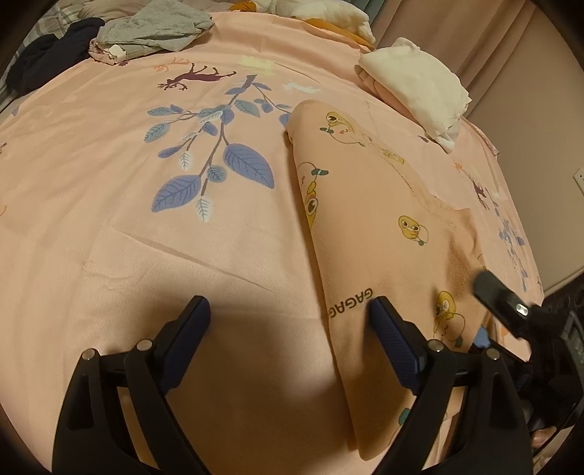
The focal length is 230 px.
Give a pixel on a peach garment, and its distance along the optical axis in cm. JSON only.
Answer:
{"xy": [365, 219], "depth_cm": 12.8}

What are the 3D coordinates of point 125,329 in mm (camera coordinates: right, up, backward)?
(-80, -43, -79)

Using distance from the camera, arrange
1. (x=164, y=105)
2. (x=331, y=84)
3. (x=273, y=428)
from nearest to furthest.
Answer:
(x=273, y=428) < (x=164, y=105) < (x=331, y=84)

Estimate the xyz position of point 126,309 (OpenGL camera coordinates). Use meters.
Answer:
(-0.081, -0.034, -0.084)

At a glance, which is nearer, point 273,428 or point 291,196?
point 273,428

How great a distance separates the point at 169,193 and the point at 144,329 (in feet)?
0.281

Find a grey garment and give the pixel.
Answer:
(157, 26)

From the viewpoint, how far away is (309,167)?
146 millimetres

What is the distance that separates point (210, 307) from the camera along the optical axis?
103mm

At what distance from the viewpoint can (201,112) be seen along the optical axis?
18.7 cm

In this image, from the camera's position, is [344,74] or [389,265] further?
[344,74]

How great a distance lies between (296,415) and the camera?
0.086 metres

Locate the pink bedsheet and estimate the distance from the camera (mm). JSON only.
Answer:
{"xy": [109, 182], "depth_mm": 115}

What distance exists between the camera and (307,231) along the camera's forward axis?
14.8 cm

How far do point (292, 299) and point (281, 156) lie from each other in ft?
0.400

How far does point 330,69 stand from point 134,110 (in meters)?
0.427

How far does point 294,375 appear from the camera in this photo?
9.7 centimetres

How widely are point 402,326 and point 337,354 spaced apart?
0.137 feet

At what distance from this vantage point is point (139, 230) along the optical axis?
0.108 metres

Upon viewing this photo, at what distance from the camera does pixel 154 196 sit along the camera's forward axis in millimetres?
123
